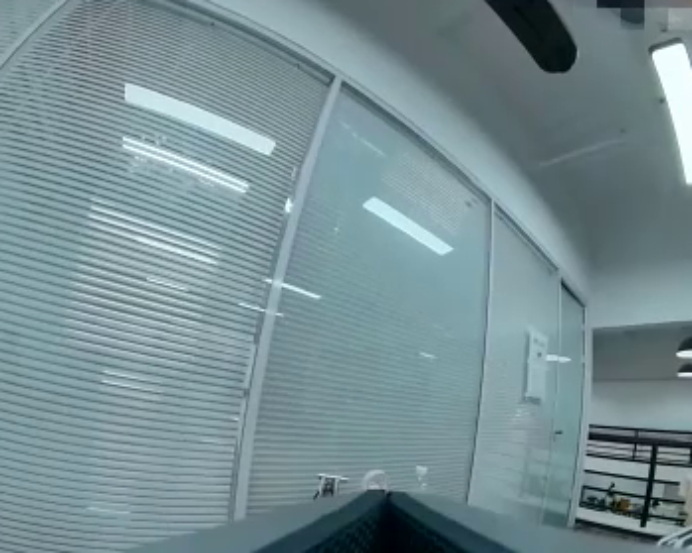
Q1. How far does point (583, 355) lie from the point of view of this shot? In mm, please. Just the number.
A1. 2303

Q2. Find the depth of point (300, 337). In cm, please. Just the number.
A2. 88.0

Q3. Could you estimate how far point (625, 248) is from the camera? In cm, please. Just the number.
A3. 254.0

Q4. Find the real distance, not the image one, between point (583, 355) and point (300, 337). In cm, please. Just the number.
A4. 288.2

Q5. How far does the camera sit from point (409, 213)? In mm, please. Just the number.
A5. 1259

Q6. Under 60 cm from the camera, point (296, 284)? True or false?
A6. false

